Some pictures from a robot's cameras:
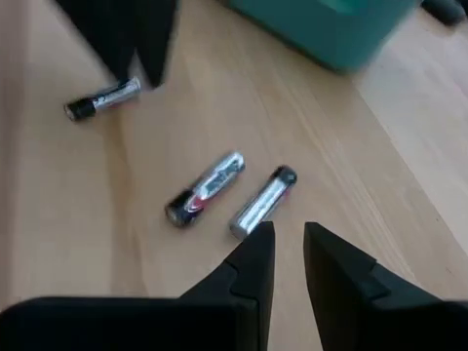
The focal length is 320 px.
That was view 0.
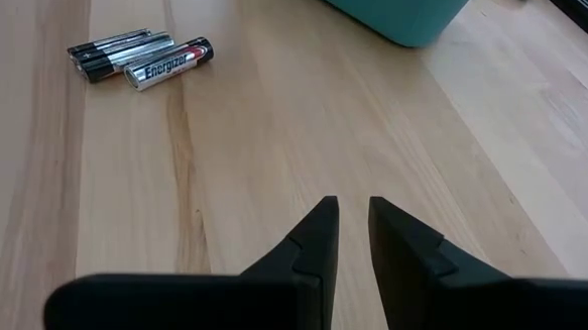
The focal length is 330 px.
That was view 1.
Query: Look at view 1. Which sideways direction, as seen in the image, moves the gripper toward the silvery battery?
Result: left
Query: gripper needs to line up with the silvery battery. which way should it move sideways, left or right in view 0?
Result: left
